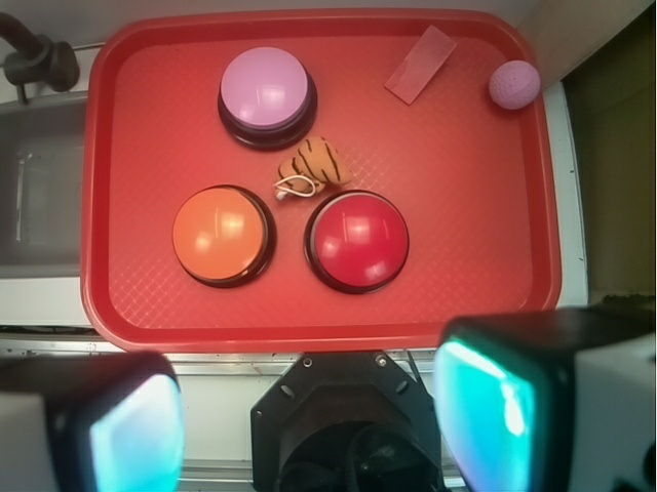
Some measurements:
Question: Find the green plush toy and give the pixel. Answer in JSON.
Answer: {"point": null}

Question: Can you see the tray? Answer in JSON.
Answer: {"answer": true}

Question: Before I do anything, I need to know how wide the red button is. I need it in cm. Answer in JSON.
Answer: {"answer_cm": 8.4}

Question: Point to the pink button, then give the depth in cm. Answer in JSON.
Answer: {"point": [266, 89], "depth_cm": 27.1}

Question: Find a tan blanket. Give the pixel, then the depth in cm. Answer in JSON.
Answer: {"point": null, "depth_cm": null}

